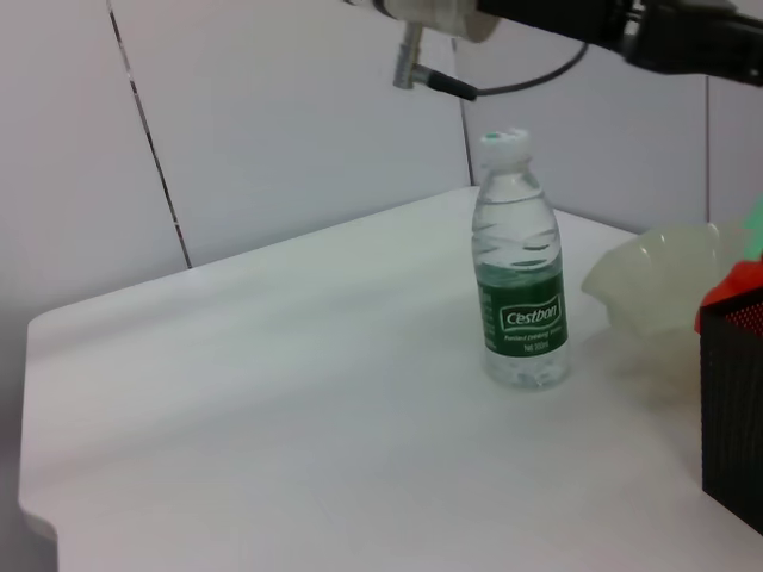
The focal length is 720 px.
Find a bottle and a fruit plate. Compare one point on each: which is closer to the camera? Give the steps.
Bottle: at (518, 280), depth ≈ 47.6 cm
Fruit plate: at (659, 293), depth ≈ 57.0 cm
Comparison: 47.6 < 57.0
Answer: bottle
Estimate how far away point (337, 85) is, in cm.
90.7
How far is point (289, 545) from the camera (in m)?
0.41
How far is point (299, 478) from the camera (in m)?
0.47
